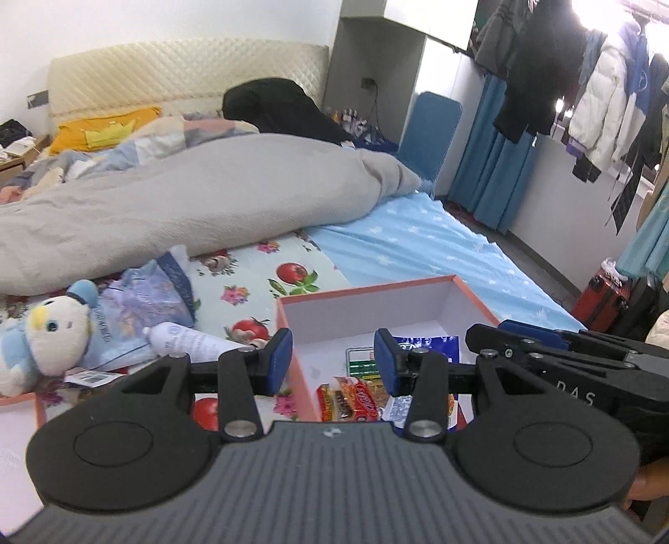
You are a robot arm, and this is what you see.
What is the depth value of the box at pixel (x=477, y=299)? 50.7 centimetres, roughly.
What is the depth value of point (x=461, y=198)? 244.7 centimetres, roughly.
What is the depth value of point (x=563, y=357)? 12.5 centimetres, roughly.
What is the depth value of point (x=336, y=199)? 82.2 centimetres, roughly.
